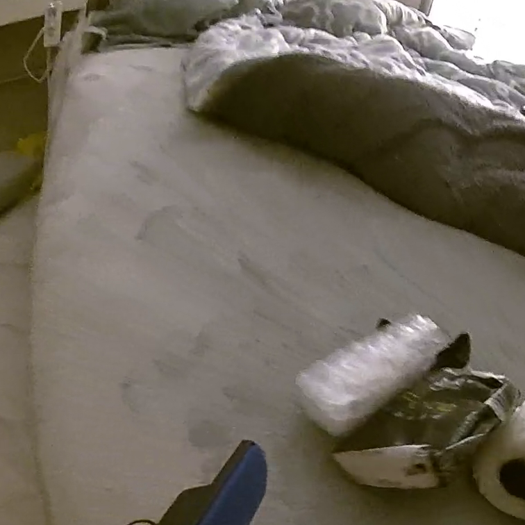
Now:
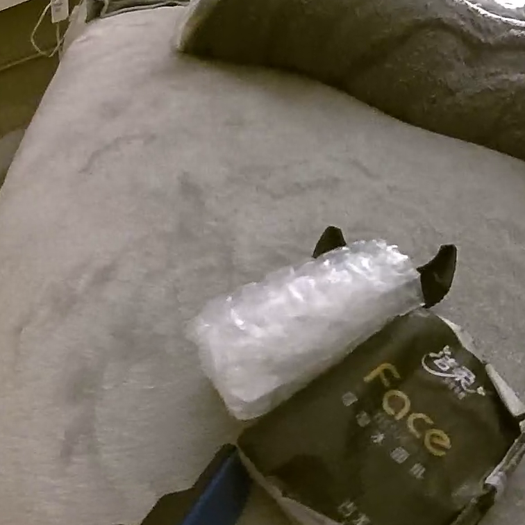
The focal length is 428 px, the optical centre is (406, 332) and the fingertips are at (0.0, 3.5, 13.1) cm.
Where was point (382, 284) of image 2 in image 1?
[426, 350]
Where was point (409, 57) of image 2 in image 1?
[415, 154]
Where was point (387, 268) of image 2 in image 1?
[429, 337]
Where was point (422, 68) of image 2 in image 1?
[425, 164]
